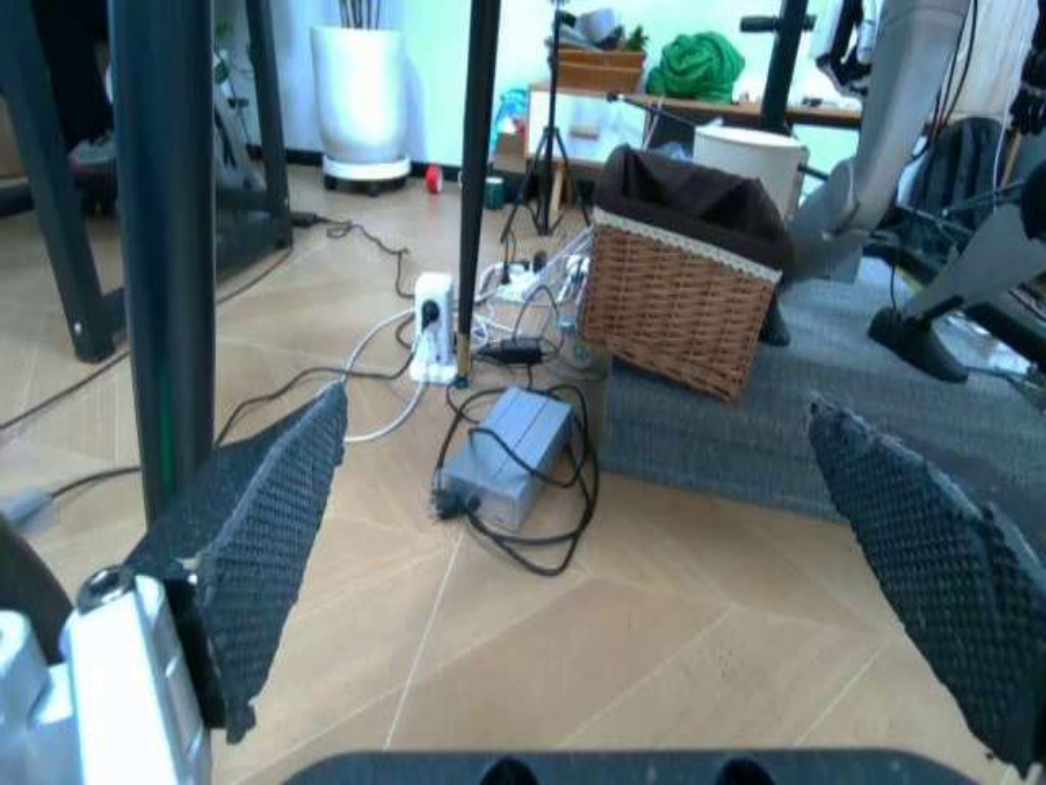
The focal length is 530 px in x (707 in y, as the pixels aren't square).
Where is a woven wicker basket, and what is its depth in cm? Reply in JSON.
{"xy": [677, 303], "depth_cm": 86.6}
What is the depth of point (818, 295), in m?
1.322
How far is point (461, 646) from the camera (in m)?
0.652
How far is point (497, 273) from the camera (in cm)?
161.5
